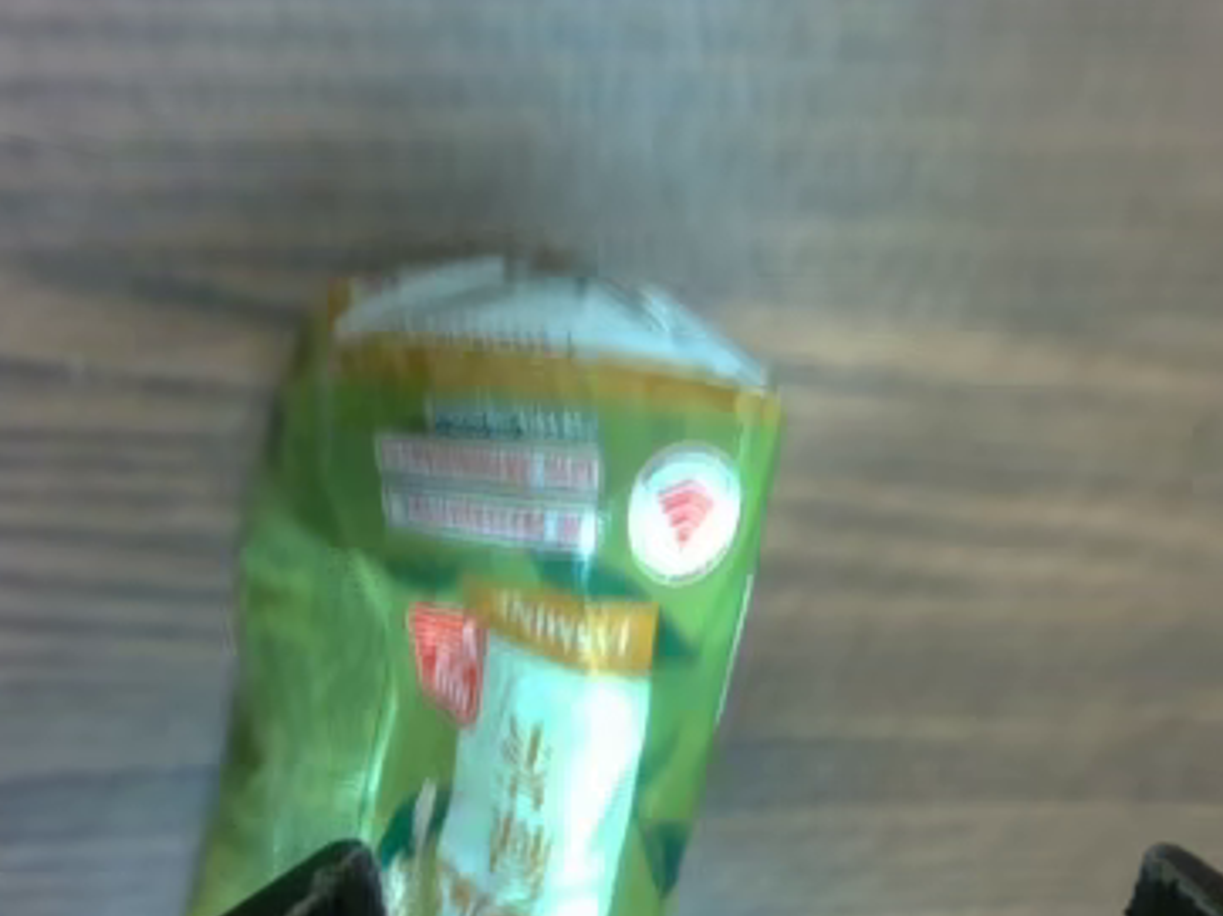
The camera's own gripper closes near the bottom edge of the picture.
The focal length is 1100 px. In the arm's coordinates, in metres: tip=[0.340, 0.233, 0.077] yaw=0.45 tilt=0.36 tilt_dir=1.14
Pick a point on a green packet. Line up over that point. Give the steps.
Green packet: at (508, 501)
Where the gripper would land: (668, 745)
Error right in the image ≈ -0.016 m
Error up in the image ≈ 0.028 m
Image right, in the arm's axes = (cos(yaw), sin(yaw)) = (cos(0.45), sin(0.45)) = (0.900, 0.435)
Image up, in the arm's axes = (-sin(yaw), cos(yaw)) = (-0.435, 0.900)
Move = error right * image right + error up * image up = -0.016 * (0.900, 0.435) + 0.028 * (-0.435, 0.900) = (-0.027, 0.018) m
New position = tip + move = (0.340, 0.233) + (-0.027, 0.018) = (0.313, 0.251) m
Length of the move = sqrt((-0.027)^2 + 0.018^2) = 0.032 m
Lined up to begin with (within 0.02 m)? 0.032 >= 0.02, so no
